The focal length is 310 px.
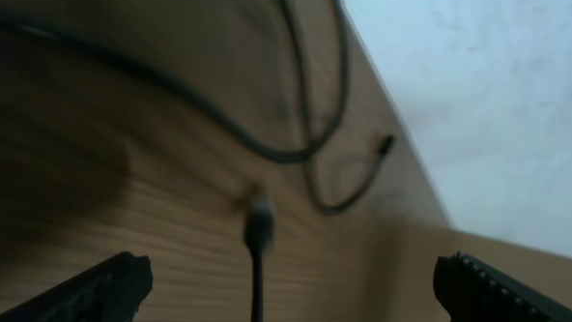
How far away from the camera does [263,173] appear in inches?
7.14

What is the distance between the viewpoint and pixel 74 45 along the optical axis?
0.326ft

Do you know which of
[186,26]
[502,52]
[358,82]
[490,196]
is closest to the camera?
[186,26]

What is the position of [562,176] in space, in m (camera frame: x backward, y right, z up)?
(-0.362, 0.331, -0.019)

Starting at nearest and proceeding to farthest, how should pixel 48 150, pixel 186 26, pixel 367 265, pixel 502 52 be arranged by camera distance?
1. pixel 48 150
2. pixel 186 26
3. pixel 502 52
4. pixel 367 265

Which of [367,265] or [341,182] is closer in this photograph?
[341,182]

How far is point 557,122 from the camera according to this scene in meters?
0.266

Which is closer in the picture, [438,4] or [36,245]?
[36,245]

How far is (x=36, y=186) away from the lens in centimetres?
9.7

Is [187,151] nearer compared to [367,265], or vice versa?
[187,151]

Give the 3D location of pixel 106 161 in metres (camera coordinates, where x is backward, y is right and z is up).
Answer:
(-0.112, -0.063, 0.000)

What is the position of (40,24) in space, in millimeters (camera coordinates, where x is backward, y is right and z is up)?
(-92, -71, 39)

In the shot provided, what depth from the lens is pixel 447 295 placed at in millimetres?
86

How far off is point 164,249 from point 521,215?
63.8cm

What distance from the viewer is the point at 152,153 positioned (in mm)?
126

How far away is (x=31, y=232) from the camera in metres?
0.098

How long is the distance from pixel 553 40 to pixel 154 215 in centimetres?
25.0

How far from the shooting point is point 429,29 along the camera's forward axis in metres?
0.217

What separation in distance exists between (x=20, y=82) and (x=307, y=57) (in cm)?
14.6

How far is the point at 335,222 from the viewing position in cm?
26.8

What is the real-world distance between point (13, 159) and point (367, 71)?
0.245 m

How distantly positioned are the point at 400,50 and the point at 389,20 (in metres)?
0.034

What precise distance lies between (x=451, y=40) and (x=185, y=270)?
226mm
